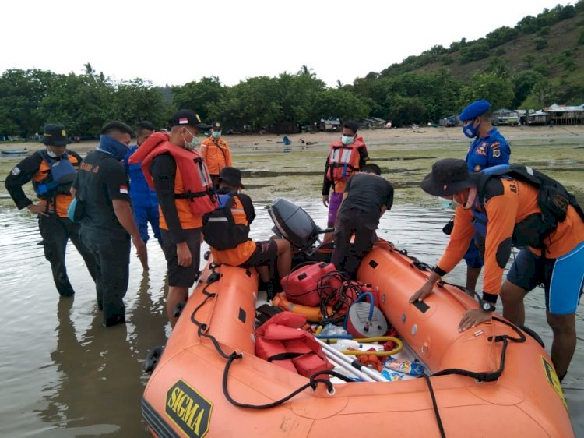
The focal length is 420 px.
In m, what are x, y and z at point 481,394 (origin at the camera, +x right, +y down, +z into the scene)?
(0.76, 0.70, 1.70)

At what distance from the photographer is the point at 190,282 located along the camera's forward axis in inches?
122

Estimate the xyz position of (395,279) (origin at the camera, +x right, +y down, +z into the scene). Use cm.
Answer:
(79, 46, 326)

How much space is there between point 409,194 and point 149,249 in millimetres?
5451

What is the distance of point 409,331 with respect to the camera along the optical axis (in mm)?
2799

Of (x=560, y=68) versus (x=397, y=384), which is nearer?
(x=397, y=384)

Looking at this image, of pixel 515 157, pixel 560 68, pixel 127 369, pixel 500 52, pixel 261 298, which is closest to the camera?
pixel 127 369

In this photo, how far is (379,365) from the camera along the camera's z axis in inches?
106

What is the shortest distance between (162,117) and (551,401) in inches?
1545

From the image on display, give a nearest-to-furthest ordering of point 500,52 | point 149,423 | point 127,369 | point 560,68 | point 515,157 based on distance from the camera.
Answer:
point 149,423, point 127,369, point 515,157, point 560,68, point 500,52

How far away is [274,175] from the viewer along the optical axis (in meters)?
13.1

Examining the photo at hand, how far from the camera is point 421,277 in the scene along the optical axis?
3141 millimetres

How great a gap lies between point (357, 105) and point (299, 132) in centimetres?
634

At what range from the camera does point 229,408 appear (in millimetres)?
1761

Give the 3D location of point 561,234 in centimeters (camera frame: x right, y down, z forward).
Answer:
(146, 8, 229)

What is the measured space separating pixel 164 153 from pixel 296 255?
1.83 meters

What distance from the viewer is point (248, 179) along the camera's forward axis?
40.8 ft

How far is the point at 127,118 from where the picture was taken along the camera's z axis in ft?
118

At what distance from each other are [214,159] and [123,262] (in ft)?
11.5

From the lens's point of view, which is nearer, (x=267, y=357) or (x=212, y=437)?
(x=212, y=437)

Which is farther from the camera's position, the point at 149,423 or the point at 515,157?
the point at 515,157

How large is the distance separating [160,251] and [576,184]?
848 centimetres

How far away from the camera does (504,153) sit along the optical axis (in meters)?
3.26
